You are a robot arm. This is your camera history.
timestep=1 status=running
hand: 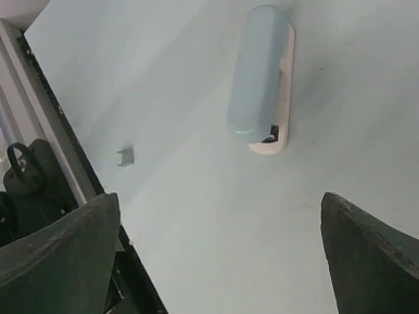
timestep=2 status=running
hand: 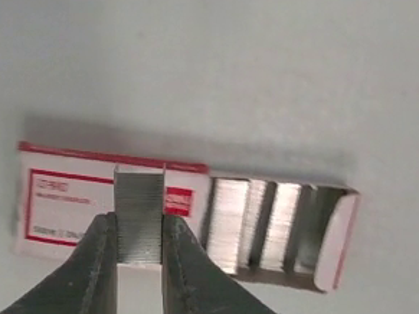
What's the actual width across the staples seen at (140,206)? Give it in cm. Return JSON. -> {"value_cm": 1.1}
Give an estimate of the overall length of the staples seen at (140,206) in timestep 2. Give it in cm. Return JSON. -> {"value_cm": 2.5}
